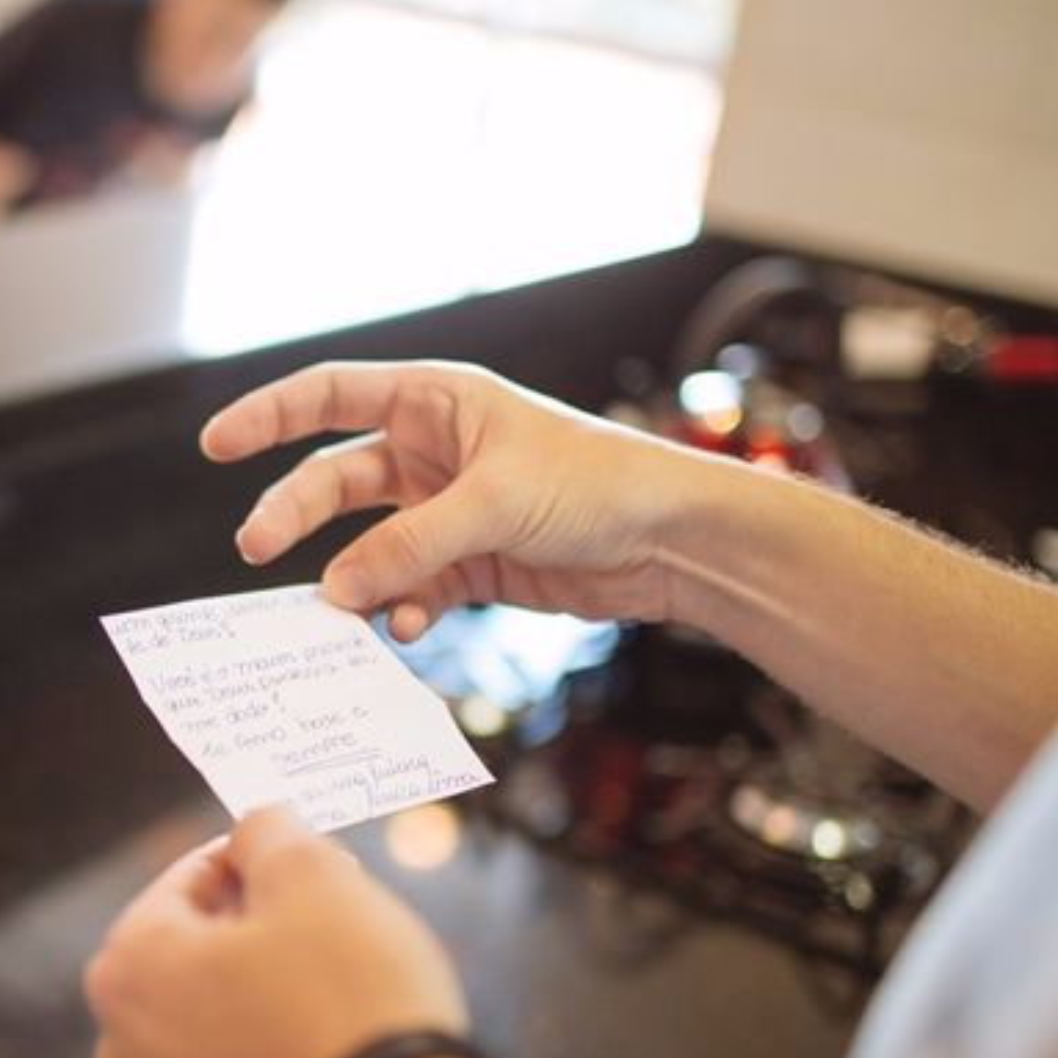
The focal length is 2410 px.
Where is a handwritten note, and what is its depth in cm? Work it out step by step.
Location: (294, 705)
Edges: (103, 622), (482, 785)
Size in pixels = √((482 − 103)² + (785 − 622)²) = 413 px
Physical size ≈ 14.0 cm
Depth = focal length × physical size ÷ size in pixels = 2410 × 14.0 ÷ 413 = 81.7 cm
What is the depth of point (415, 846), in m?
1.18
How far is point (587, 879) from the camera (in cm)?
116.5
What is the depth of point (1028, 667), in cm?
90.4
